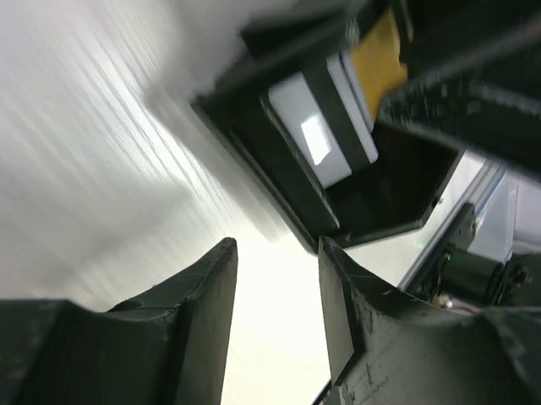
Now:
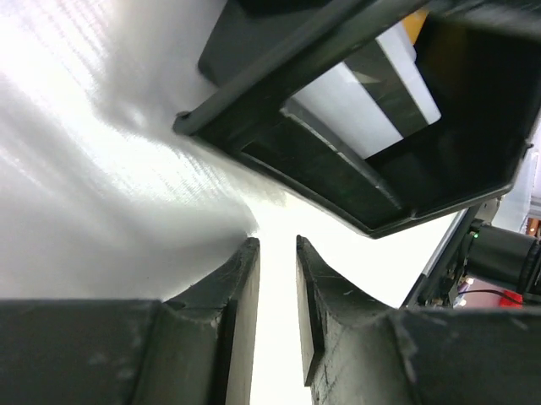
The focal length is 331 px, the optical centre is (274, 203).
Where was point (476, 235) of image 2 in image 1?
[449, 257]
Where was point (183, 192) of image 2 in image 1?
[196, 185]
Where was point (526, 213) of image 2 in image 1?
[509, 247]
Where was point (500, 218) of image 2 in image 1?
[480, 247]
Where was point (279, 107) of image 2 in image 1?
moved
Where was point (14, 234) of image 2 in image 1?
[88, 197]
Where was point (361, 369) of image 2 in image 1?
on the gripper
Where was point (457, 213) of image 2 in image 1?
[432, 236]
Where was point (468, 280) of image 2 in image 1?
[444, 299]
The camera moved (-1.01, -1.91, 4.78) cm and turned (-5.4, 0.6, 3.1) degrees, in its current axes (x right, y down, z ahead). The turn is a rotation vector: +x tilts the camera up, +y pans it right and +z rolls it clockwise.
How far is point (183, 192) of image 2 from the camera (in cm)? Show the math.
Same point in image 1: (196, 185)
Lens distortion: small
Without the rotation = (196, 185) rotated by (5.4, -0.6, -3.1) degrees = (190, 158)
Disparity in y = 158 - 192 = -34 px
Pixels from centre = 158 - 203 = -45 px
Depth = (focal length · move down - pixels from centre · move ahead) / disparity = (331 · (-1.91) - (-45) · 4.78) / (-34) = (-632.21 - (-215.1)) / (-34) = -417.11 / (-34) = 12.3 cm
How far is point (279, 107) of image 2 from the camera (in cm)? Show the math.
Same point in image 1: it moved, so can't triangulate
Estimated depth ≈ 8.8 cm
